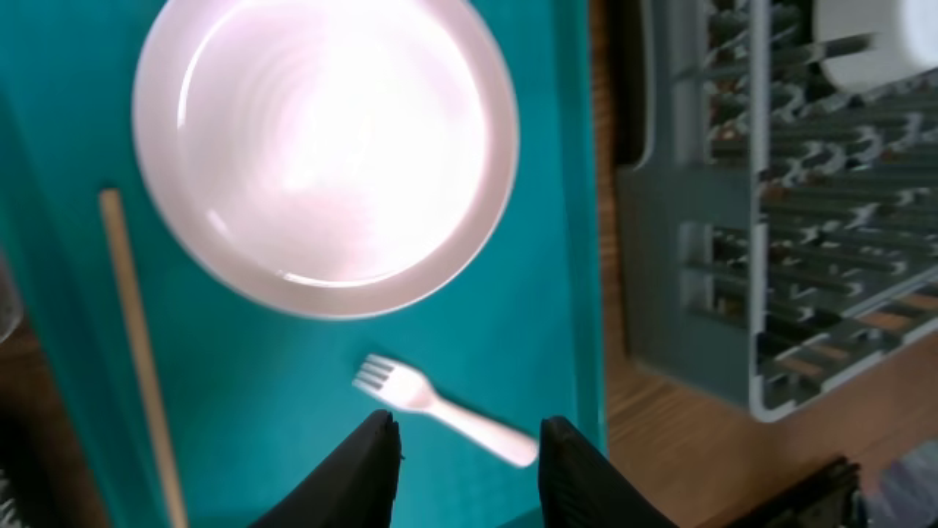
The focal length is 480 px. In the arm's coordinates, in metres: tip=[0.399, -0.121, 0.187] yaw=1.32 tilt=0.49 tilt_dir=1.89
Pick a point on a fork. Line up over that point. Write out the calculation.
Fork: at (389, 380)
Going straight down, the gripper lands at: (330, 262)
Offset right in the picture ≈ 0.031 m
Offset up in the picture ≈ -0.075 m
Picture right, in the arm's axes = (cos(yaw), sin(yaw)) = (cos(1.32), sin(1.32)) = (0.248, 0.969)
Picture up, in the arm's axes = (-sin(yaw), cos(yaw)) = (-0.969, 0.248)
Move = offset right × picture right + offset up × picture up = 0.031 × (0.248, 0.969) + (-0.075) × (-0.969, 0.248) = (0.080, 0.011) m
Target = tip + move = (0.399, -0.121) + (0.080, 0.011) = (0.479, -0.110) m
Length of the move = √(0.080² + 0.011²) = 0.081 m
Lined up before moving (within 0.02 m)? 0.081 ≥ 0.02, so no
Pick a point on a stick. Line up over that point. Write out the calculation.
Stick: at (109, 198)
Going straight down, the gripper lands at: (330, 262)
Offset right in the picture ≈ -0.098 m
Offset up in the picture ≈ 0.036 m
Picture right, in the arm's axes = (cos(yaw), sin(yaw)) = (cos(1.32), sin(1.32)) = (0.248, 0.969)
Picture up, in the arm's axes = (-sin(yaw), cos(yaw)) = (-0.969, 0.248)
Move = offset right × picture right + offset up × picture up = -0.098 × (0.248, 0.969) + 0.036 × (-0.969, 0.248) = (-0.059, -0.086) m
Target = tip + move = (0.399, -0.121) + (-0.059, -0.086) = (0.340, -0.207) m
Length of the move = √((-0.059)² + (-0.086)²) = 0.104 m
Lined up before moving (within 0.02 m)? 0.104 ≥ 0.02, so no
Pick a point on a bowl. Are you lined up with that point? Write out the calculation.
Bowl: at (327, 107)
Going straight down, the gripper lands at: (330, 262)
Offset right in the picture ≈ 0.002 m
Offset up in the picture ≈ 0.081 m
Picture right, in the arm's axes = (cos(yaw), sin(yaw)) = (cos(1.32), sin(1.32)) = (0.248, 0.969)
Picture up, in the arm's axes = (-sin(yaw), cos(yaw)) = (-0.969, 0.248)
Move = offset right × picture right + offset up × picture up = 0.002 × (0.248, 0.969) + 0.081 × (-0.969, 0.248) = (-0.078, 0.022) m
Target = tip + move = (0.399, -0.121) + (-0.078, 0.022) = (0.321, -0.099) m
Length of the move = √((-0.078)² + 0.022²) = 0.081 m
Lined up (within 0.02 m)? 0.081 ≥ 0.02, so no
